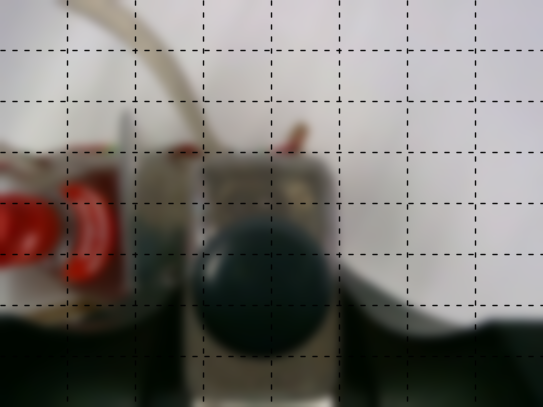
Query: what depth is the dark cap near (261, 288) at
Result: 7.9 centimeters.
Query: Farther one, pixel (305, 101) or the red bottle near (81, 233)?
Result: Pixel (305, 101).
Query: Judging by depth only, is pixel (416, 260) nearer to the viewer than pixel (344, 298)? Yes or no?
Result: No.
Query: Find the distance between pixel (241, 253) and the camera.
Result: 8.0 centimeters.
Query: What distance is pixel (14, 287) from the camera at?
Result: 30.7 centimeters.
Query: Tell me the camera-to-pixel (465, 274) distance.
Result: 31.3 centimeters.
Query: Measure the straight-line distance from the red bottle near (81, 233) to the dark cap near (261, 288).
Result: 10.1 centimeters.
